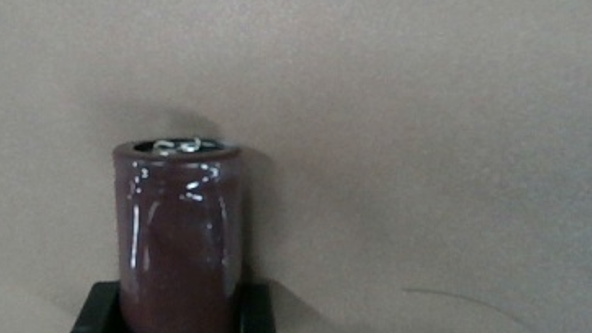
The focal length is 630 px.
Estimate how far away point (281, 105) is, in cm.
15.6
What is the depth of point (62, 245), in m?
0.169
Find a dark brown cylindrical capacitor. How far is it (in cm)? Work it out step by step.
Pixel: (178, 186)
Opposite edges: (121, 284), (239, 280)
Span in pixels = √((239 − 121)² + (284 − 280)²) = 118 px
Real span ≈ 2.7 cm
Distance from the camera = focal length × real span ÷ span in pixels = 630 × 2.7 ÷ 118 = 14.4 cm
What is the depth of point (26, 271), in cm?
17.2
